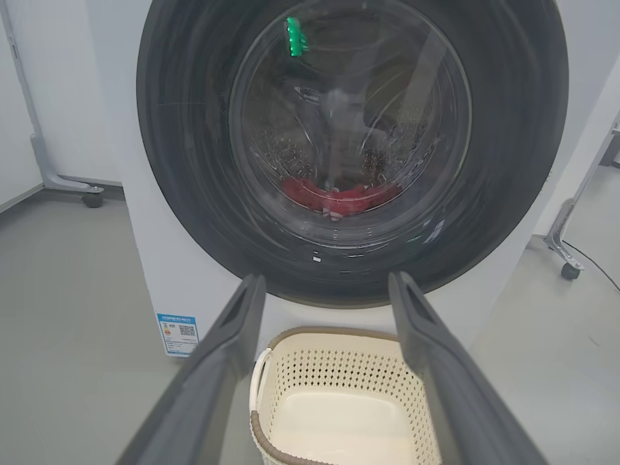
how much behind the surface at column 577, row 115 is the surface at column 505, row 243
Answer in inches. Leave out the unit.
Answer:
3.4
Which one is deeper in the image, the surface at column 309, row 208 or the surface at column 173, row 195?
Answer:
surface at column 309, row 208
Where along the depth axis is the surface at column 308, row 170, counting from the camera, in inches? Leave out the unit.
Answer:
18.8
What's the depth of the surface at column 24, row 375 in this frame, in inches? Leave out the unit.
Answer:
21.1
